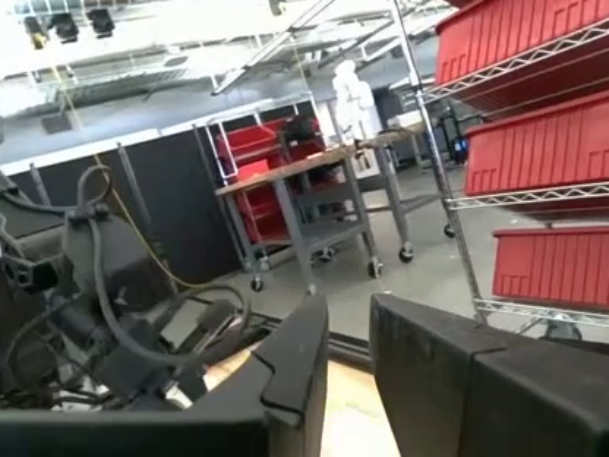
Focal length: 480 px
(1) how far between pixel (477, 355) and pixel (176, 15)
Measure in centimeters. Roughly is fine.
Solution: 531 cm
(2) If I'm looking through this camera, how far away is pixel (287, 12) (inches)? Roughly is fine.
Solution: 199 in
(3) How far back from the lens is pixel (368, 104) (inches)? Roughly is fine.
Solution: 139 in
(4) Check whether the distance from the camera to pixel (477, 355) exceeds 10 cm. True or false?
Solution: false
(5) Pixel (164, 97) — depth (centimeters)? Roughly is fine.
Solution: 528 cm
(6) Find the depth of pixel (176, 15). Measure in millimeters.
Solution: 4736 mm
